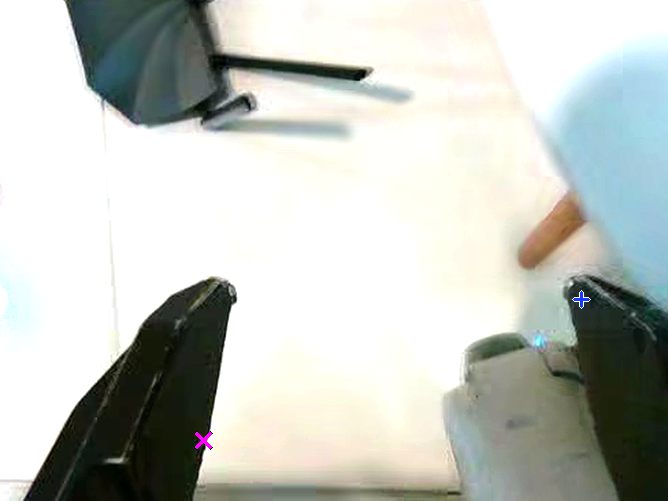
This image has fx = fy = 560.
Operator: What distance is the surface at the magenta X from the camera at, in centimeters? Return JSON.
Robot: {"result_cm": 9.5}
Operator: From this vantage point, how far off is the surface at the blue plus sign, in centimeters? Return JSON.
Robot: {"result_cm": 10.6}
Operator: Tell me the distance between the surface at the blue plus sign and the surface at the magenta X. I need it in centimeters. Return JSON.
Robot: {"result_cm": 7.4}
